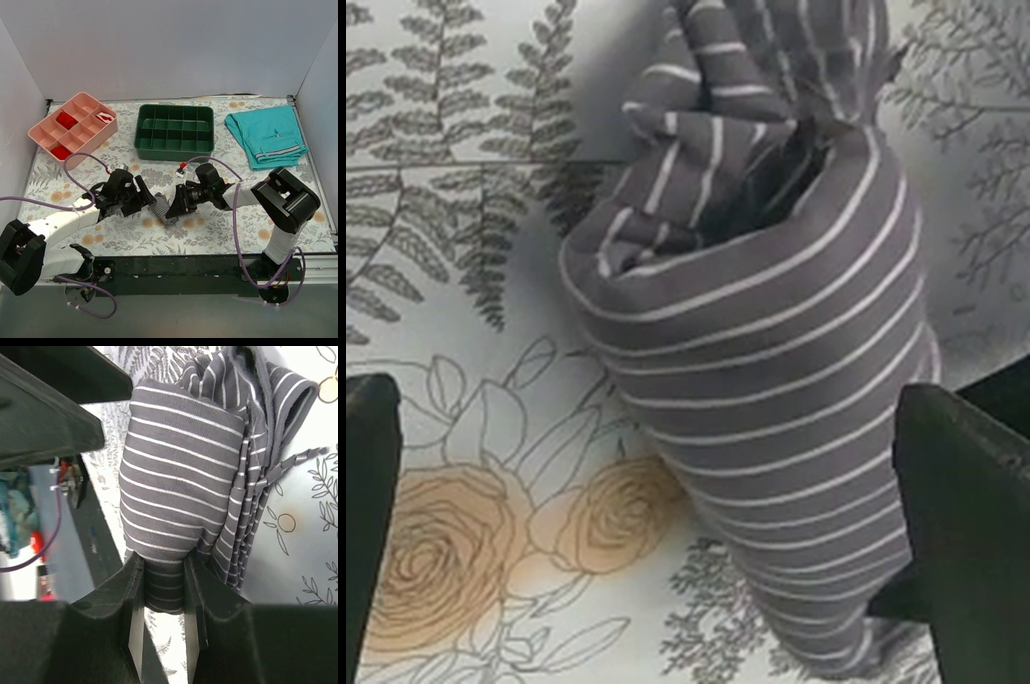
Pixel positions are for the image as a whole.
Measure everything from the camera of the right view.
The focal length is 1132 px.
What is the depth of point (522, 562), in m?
0.209
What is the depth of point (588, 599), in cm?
22.3
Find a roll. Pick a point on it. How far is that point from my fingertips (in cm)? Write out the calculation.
Where the fingertips would meet: pixel (643, 408), depth ≈ 14.9 cm
Roll: pixel (752, 294), depth ≈ 15.3 cm
Ahead = object depth - fingertip depth = 15.3 - 14.9 = 0.4 cm
Right of the fingertips ≈ 1.5 cm
Down from the fingertips ≈ -1.5 cm
Total distance = √(ahead² + right² + down²) = √(0.4² + 1.5² + (-1.5)²) = 2.2 cm
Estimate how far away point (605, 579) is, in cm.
22.4
